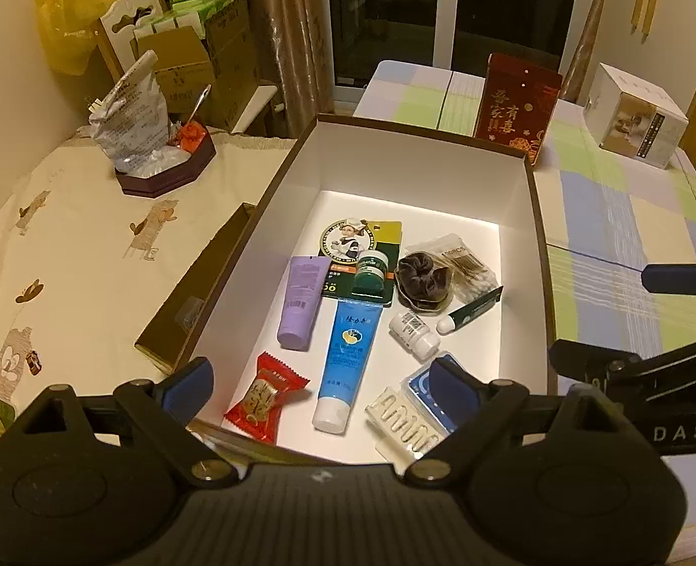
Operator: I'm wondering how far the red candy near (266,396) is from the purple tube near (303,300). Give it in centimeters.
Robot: Around 10.1 cm, point to point.
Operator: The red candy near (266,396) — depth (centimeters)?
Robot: Somewhere near 30.1 cm.
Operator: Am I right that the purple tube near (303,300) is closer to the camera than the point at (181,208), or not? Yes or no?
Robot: yes
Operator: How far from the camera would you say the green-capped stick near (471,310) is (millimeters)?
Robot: That's 369 mm.
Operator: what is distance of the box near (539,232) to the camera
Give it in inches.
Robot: Approximately 11.8 in.
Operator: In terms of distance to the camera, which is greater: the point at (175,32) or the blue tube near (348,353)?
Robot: The point at (175,32) is farther.
